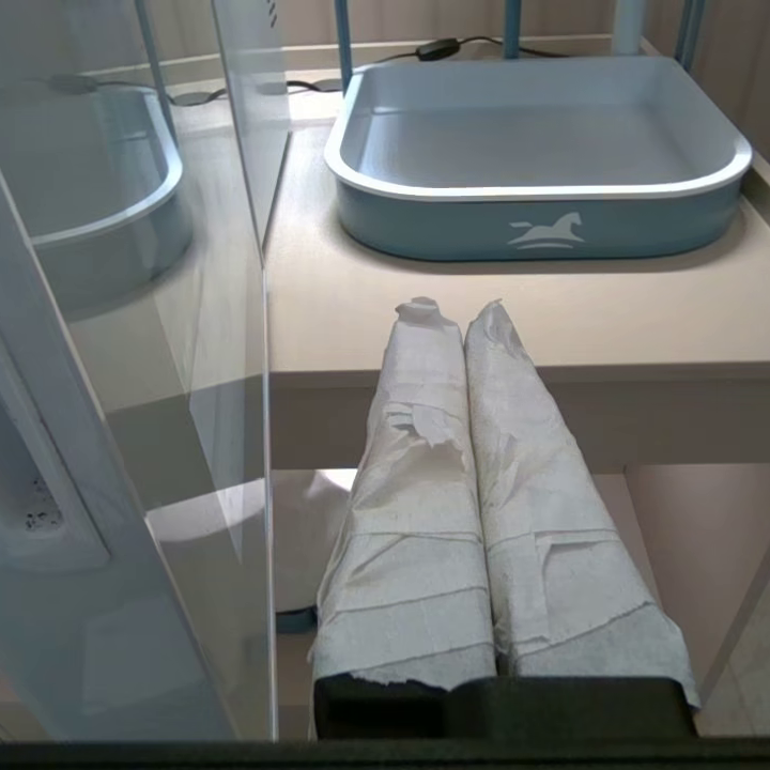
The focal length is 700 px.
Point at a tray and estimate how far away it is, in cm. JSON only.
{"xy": [533, 158], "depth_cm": 70.1}
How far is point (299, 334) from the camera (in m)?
0.485
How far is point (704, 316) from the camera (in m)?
0.481
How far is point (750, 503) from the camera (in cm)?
61.8
